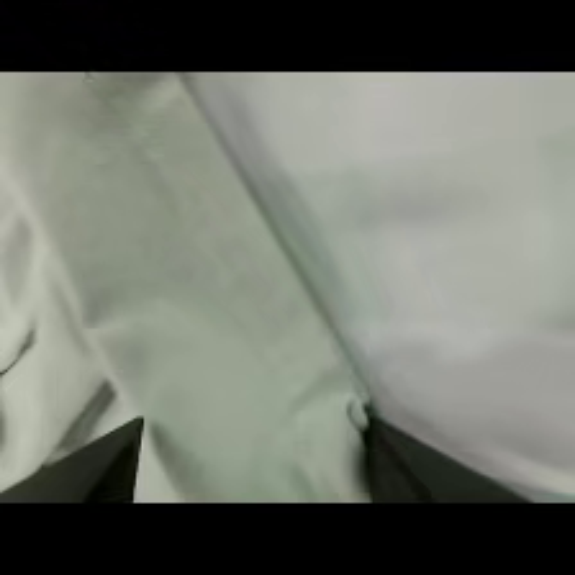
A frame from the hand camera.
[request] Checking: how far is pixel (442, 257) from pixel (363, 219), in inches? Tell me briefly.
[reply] ~0.9 in
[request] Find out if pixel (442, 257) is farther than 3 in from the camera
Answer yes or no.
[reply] Yes
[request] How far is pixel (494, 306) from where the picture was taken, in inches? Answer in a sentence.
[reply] The camera is 5.5 in from pixel (494, 306).
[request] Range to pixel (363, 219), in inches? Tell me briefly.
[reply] 6.0 in from the camera.
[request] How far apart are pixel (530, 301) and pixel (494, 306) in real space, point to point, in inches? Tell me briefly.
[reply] roughly 0.3 in
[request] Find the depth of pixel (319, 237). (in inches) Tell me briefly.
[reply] Roughly 6.4 in from the viewpoint.
